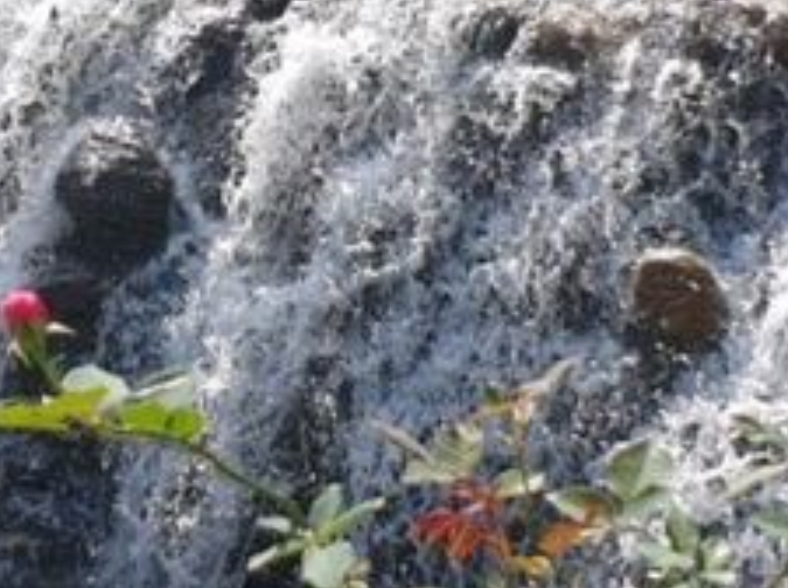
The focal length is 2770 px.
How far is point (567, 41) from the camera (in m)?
8.676
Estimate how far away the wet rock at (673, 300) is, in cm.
795.7
